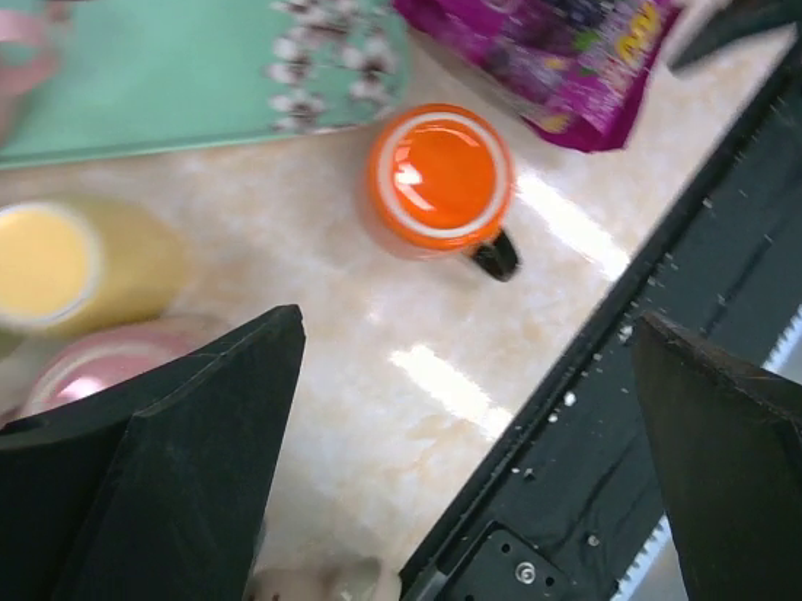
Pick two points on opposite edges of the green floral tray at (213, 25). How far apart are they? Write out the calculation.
True size ≈ 21.6 cm
Edge pixels: (56, 35), (403, 35)
Size in the image = 403 − 56 = 347 px
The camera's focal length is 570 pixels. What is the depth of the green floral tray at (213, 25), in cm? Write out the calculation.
Distance = focal length × true size / size in the image = 570 × 21.6 / 347 = 35.5 cm
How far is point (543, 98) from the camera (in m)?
0.35
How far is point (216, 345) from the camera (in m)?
0.12
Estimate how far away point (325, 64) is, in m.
0.38
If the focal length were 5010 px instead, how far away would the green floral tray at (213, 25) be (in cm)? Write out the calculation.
Distance = focal length × true size / size in the image = 5010 × 21.6 / 347 = 311.9 cm
